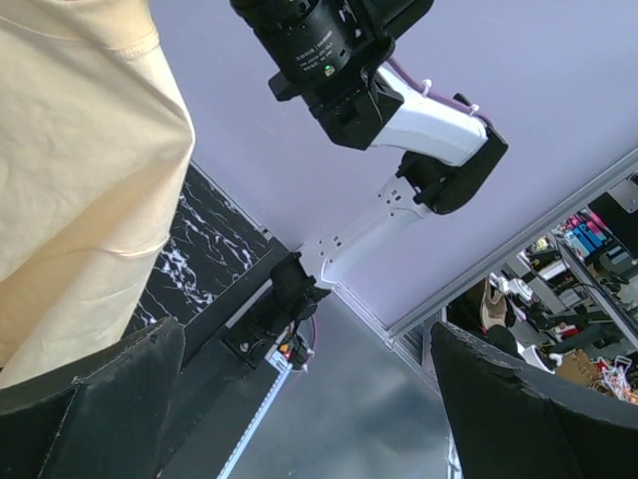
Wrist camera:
Q: I need to center on the t-shirt at pixel (78, 130). Shift left or right?
A: Left.
Q: How deep is the t-shirt at pixel (78, 130) relative to the fingertips, in the gripper's pointing direction?
A: 14.7 centimeters.
